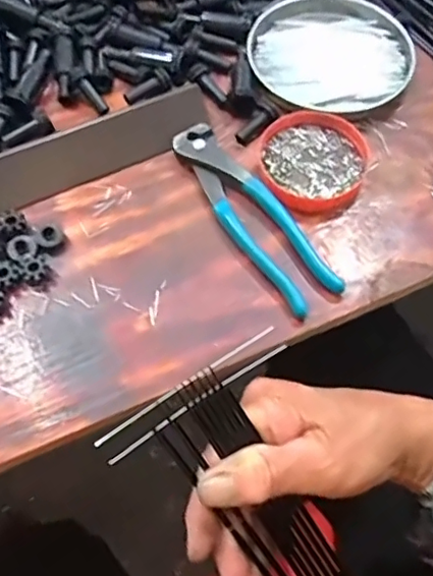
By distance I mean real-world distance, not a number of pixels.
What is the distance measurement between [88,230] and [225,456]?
7.87 inches

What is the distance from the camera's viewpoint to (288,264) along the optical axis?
40.1 cm

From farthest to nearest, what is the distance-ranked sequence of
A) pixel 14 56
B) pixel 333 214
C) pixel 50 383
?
pixel 14 56, pixel 333 214, pixel 50 383

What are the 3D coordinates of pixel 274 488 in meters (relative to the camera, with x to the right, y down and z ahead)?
(0.027, 0.093, 0.276)

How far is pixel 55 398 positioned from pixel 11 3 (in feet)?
1.060

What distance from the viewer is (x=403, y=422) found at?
0.299 metres

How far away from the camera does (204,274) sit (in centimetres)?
39.7

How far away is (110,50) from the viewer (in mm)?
488

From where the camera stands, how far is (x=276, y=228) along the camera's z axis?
411mm

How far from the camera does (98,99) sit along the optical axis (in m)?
0.459

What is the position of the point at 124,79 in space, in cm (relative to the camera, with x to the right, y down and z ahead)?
(-7.5, -17.1, 47.9)

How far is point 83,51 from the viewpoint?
478mm

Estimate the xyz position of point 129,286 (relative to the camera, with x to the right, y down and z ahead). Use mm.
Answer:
(-57, -1, 396)

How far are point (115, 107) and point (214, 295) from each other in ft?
0.606

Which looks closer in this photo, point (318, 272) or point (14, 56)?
point (318, 272)

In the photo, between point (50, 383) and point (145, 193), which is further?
point (145, 193)

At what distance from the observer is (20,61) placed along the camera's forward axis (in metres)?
0.478

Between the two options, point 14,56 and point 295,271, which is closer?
point 295,271

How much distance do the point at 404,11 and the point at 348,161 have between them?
0.180m

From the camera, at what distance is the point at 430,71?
1.561 ft

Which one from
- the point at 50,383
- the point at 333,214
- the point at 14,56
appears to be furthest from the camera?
the point at 14,56

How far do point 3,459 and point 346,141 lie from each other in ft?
1.052

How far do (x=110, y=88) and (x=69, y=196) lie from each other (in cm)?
10.3
